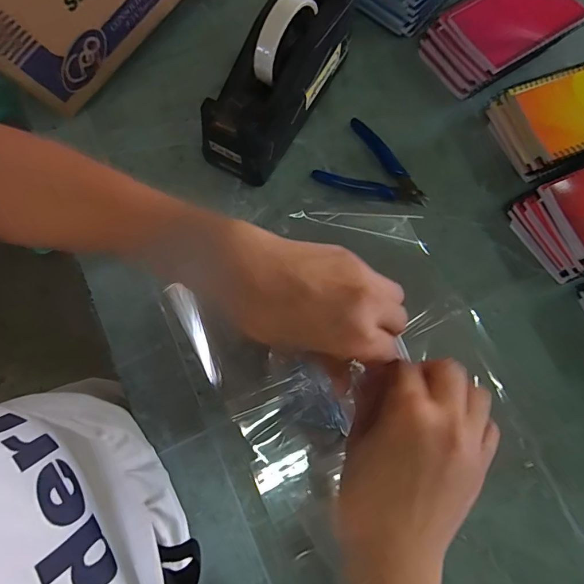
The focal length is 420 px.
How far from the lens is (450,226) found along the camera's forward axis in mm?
458

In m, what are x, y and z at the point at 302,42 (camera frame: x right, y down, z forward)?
(0.010, -0.245, 0.407)

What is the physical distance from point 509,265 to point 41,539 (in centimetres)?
45.6

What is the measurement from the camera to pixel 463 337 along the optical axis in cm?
43.1

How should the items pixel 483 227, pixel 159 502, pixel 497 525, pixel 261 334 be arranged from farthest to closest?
pixel 483 227, pixel 497 525, pixel 159 502, pixel 261 334

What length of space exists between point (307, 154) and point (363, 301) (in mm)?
305

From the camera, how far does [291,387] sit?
0.411 metres

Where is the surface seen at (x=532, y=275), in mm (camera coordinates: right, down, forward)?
(257, -18, 453)

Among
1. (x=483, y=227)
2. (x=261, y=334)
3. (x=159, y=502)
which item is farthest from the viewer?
(x=483, y=227)

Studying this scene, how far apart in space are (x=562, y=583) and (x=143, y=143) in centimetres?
60.2

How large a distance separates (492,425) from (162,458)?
0.293 meters

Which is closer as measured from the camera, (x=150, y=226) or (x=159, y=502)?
(x=150, y=226)

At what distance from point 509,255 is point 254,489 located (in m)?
0.355

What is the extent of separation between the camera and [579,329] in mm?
444

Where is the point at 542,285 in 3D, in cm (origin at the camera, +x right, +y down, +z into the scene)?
(26.5, -0.7, 45.1)

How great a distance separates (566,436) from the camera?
0.418 meters

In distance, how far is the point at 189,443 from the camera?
0.401 m

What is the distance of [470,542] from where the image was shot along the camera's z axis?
0.381 metres

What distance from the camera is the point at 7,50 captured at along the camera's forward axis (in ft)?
1.224

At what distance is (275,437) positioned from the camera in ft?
1.325

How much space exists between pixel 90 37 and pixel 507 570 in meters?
0.643

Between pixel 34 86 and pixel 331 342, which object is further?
pixel 34 86

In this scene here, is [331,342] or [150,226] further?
[150,226]
